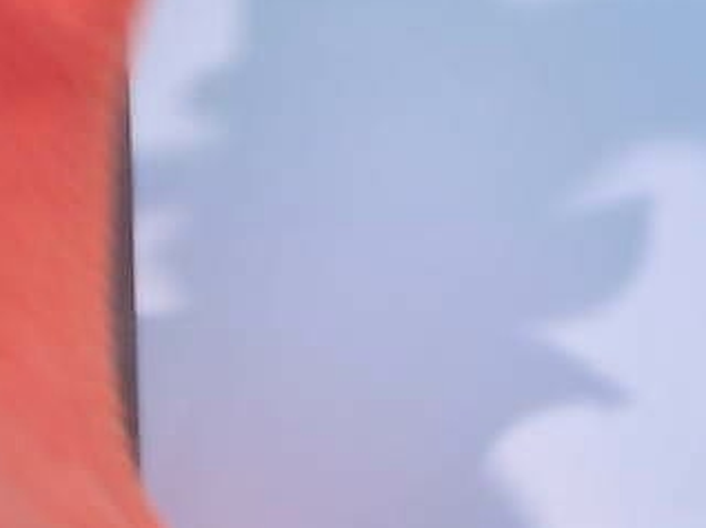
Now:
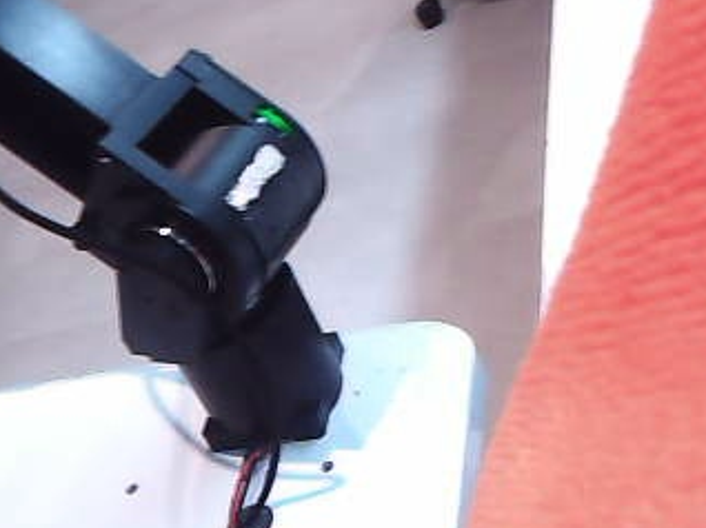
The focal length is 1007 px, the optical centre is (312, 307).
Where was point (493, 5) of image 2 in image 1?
out of view
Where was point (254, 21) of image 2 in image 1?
out of view
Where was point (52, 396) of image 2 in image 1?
out of view
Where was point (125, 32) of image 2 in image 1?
out of view
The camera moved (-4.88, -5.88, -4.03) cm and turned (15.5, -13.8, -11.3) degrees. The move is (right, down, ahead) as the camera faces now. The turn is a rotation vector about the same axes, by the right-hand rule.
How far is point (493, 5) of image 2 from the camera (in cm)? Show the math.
Same point in image 1: out of view, so can't triangulate
Estimated depth ≈ 227.0 cm
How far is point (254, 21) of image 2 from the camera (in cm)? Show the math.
Same point in image 1: out of view, so can't triangulate
Estimated depth ≈ 282.2 cm
